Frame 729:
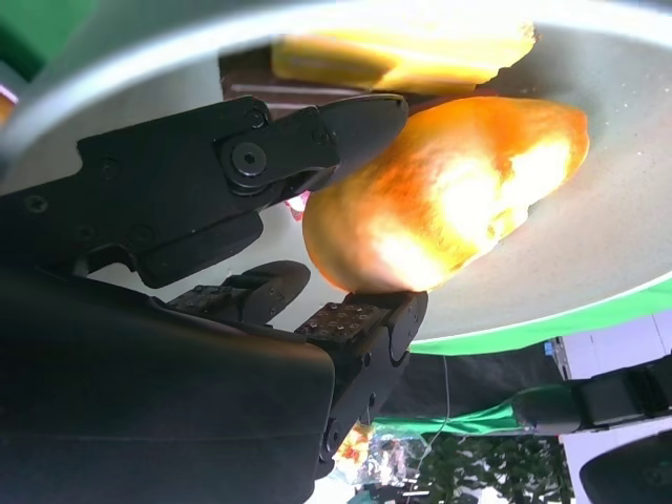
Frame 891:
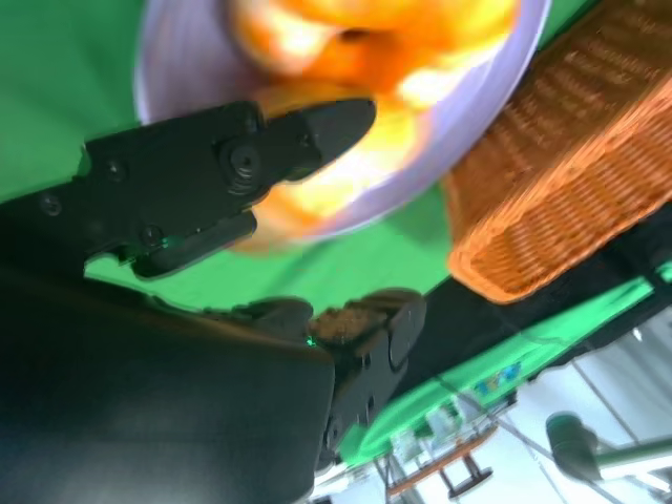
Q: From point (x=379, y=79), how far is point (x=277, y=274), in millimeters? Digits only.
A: 191
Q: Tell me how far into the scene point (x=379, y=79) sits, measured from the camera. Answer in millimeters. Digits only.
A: 132
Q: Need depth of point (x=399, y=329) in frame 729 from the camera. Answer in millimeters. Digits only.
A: 116
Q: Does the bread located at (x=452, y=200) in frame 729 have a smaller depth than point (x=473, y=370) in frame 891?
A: yes
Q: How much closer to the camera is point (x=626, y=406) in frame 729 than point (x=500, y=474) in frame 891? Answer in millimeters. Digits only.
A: 1634
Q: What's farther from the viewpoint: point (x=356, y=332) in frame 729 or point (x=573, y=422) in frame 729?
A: point (x=573, y=422) in frame 729
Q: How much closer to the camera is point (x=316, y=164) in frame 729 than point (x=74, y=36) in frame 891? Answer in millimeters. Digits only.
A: 48
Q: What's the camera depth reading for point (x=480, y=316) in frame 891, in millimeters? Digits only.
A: 811
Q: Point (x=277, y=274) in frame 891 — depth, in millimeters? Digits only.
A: 299
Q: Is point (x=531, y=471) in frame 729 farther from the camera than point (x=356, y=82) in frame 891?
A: yes
